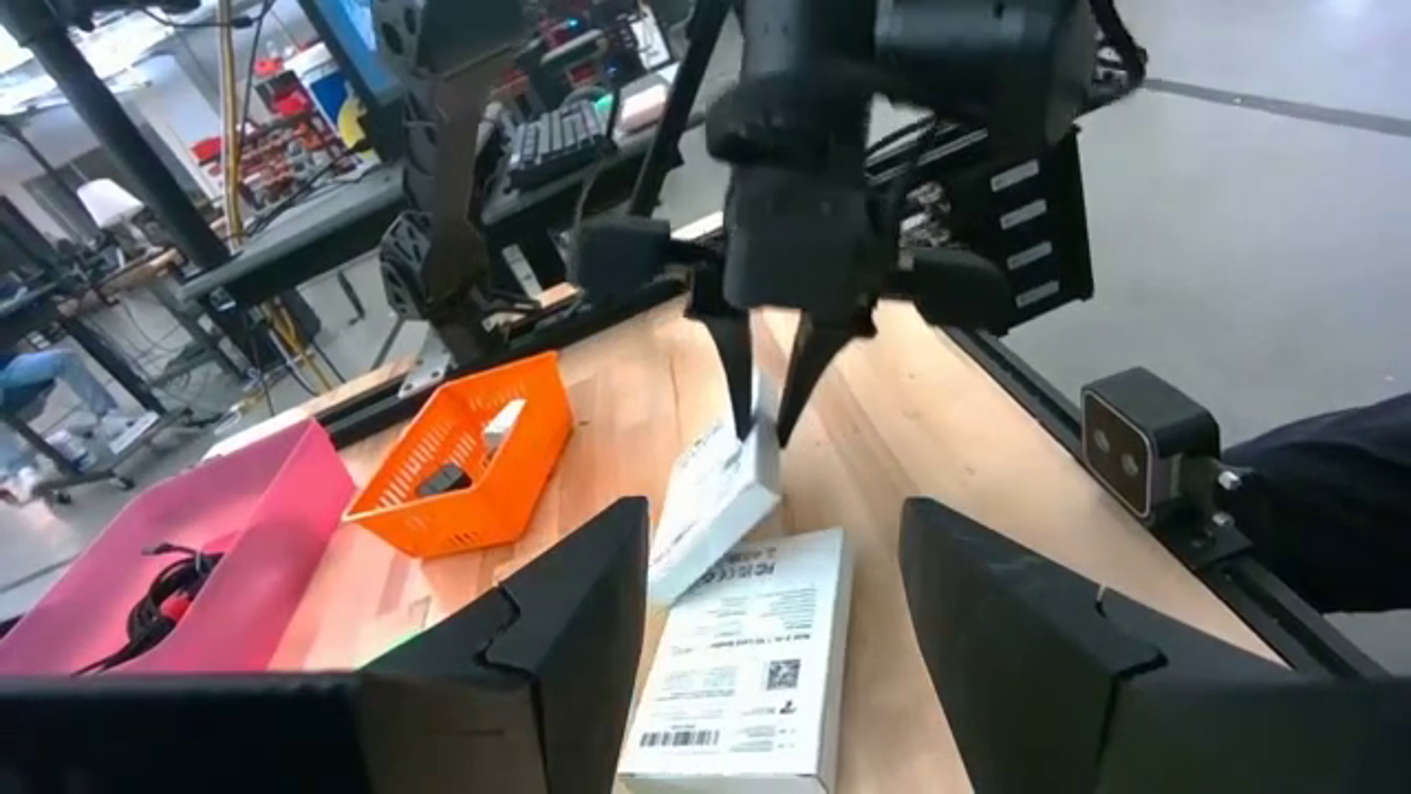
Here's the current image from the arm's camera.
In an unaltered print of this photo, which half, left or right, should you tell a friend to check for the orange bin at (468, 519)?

left

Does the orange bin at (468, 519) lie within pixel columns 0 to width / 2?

yes

